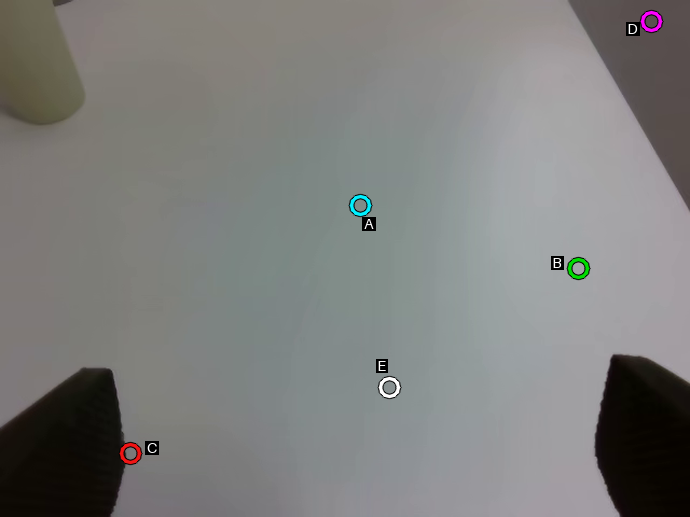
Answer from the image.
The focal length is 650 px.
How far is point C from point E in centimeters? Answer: about 14.6 cm
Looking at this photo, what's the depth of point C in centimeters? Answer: about 35.4 cm
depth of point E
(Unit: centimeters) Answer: about 38.0 cm
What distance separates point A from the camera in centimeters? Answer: about 46.6 cm
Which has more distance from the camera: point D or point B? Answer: point D
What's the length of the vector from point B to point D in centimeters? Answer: about 52.6 cm
